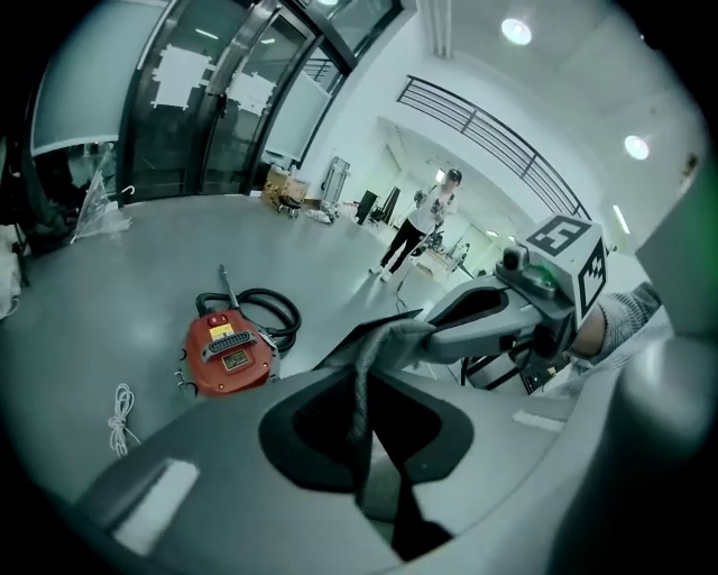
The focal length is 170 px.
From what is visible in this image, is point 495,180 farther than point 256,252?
Yes

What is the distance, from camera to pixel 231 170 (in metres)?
1.69

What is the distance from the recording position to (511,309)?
0.11 m

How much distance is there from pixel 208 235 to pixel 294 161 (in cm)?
228.3

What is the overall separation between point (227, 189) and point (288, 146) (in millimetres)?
1238

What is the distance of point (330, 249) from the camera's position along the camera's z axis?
2.15m

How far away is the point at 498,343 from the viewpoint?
106 mm

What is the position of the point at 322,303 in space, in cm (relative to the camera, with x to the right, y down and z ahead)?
(-28.7, 14.7, 132.4)

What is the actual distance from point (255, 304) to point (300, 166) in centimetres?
281.7

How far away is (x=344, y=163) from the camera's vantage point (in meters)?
3.15

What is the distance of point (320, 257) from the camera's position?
1.86 m

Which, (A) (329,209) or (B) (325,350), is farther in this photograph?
(A) (329,209)

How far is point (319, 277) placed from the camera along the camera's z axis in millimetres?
1566

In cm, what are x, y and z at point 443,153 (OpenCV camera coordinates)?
(197.6, -307.4, 310.5)

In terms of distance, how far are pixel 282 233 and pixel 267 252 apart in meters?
0.51

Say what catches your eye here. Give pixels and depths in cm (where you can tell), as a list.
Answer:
- person [422,224]
- vacuum cleaner [228,353]: 34.5 cm

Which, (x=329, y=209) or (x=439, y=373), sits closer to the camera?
(x=439, y=373)

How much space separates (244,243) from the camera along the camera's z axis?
1.35m
